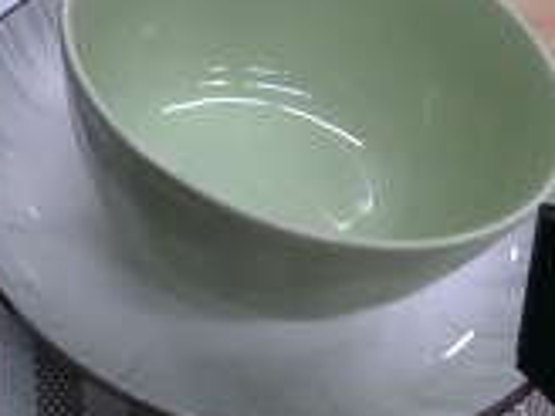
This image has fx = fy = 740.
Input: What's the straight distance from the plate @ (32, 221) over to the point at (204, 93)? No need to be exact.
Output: approximately 7 cm
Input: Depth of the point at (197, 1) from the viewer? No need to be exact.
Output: approximately 21 cm
